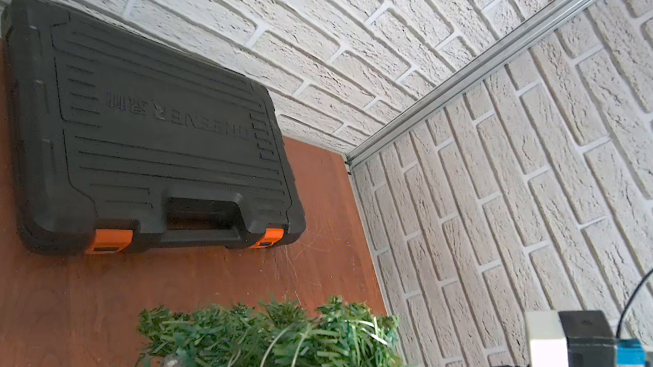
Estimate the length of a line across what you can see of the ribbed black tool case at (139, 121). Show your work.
Actual span ≈ 35.4 cm
Opposite edges: (11, 126), (274, 116)
Span in the image = √((274 − 11)² + (126 − 116)²) = 263 px
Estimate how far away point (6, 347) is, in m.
0.339
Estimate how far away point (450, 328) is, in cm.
76.4
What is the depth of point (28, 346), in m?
0.350
